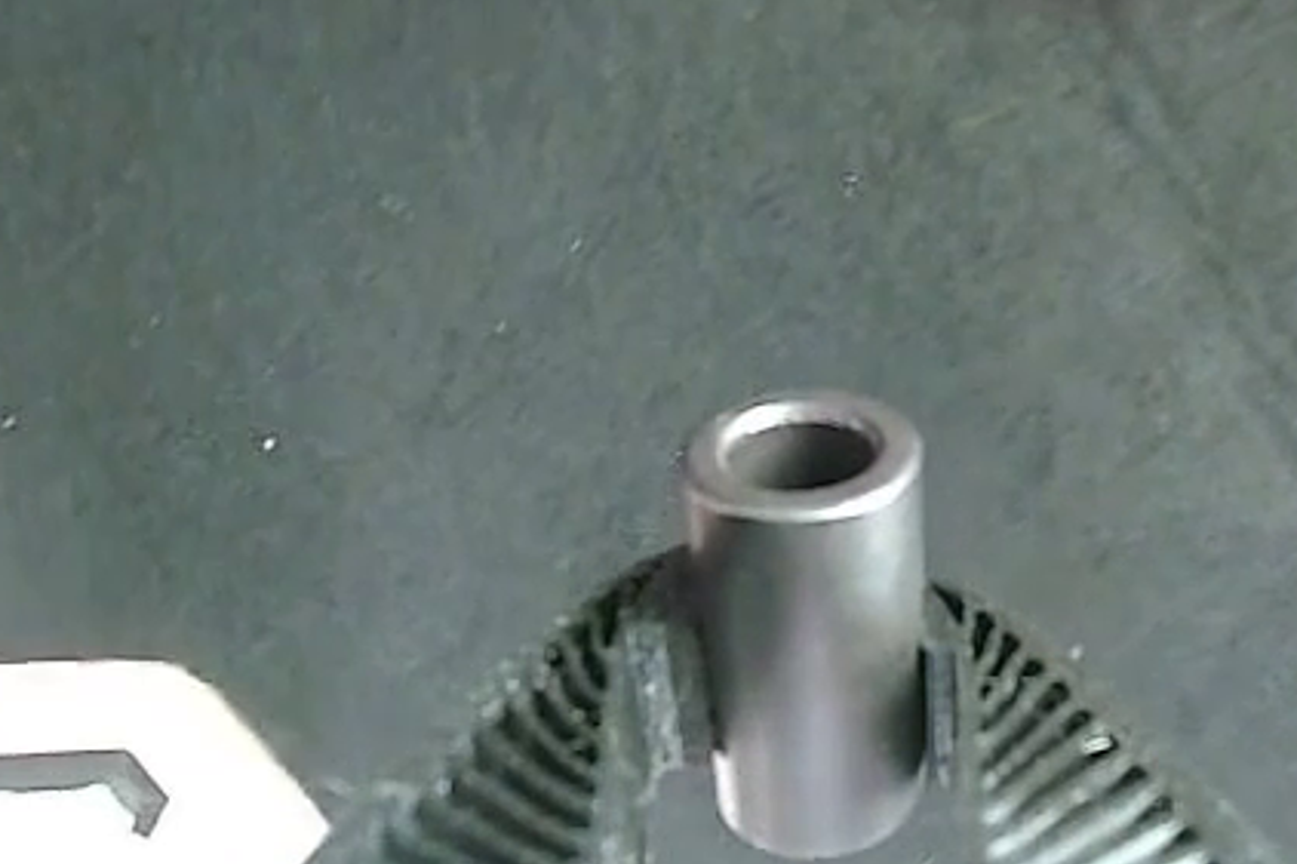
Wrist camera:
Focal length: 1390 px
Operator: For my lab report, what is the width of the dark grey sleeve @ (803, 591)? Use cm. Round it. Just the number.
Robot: 2
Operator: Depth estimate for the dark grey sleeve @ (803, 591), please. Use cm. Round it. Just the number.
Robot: 11
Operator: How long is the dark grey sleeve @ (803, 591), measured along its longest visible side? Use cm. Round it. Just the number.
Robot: 4
